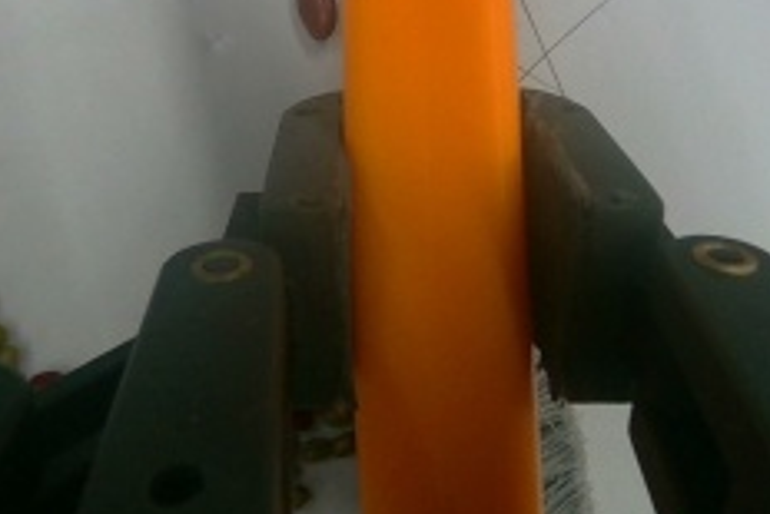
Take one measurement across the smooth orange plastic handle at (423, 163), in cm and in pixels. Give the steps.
Actual size ≈ 2.1 cm
Endpoints: (349, 167), (522, 158)
Apparent size = √((522 - 349)² + (167 - 158)²) = 173 px
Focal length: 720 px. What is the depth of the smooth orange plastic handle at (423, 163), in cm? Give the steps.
Distance from the camera = focal length × actual size / apparent size = 720 × 2.1 / 173 = 8.7 cm
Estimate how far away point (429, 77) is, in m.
0.082
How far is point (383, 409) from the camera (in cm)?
8.4
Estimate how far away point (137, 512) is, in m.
0.046
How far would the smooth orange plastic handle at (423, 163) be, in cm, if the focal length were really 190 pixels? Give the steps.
Distance from the camera = focal length × actual size / apparent size = 190 × 2.1 / 173 = 2.3 cm
